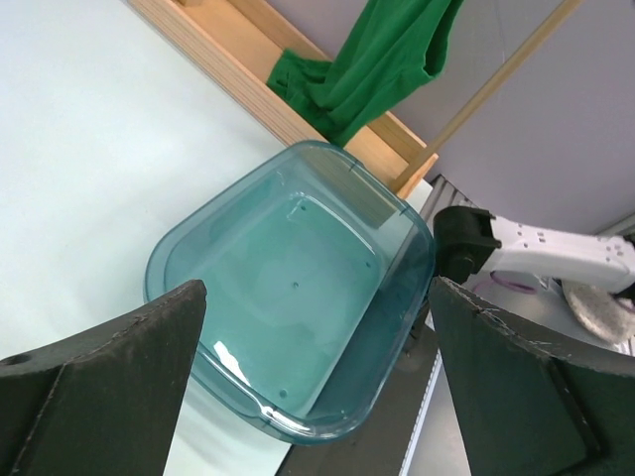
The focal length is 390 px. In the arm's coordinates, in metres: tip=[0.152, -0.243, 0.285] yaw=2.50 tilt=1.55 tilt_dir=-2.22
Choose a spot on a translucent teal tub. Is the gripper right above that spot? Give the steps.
Translucent teal tub: pixel (314, 262)
Spot straight below the gripper: (175, 431)
Offset right in the picture ≈ 0.135 m
Offset up in the picture ≈ 0.227 m
Picture right, in the arm's axes = (cos(yaw), sin(yaw)) = (cos(2.50), sin(2.50)) = (-0.801, 0.598)
Picture up, in the arm's axes = (-sin(yaw), cos(yaw)) = (-0.598, -0.801)
Move = offset right × picture right + offset up × picture up = 0.135 × (-0.801, 0.598) + 0.227 × (-0.598, -0.801) = (-0.244, -0.101) m
New position = tip + move = (0.152, -0.243) + (-0.244, -0.101) = (-0.092, -0.344) m
Length of the move = √((-0.244)² + (-0.101)²) = 0.264 m
Lined up (within 0.02 m)? 0.264 ≥ 0.02, so no
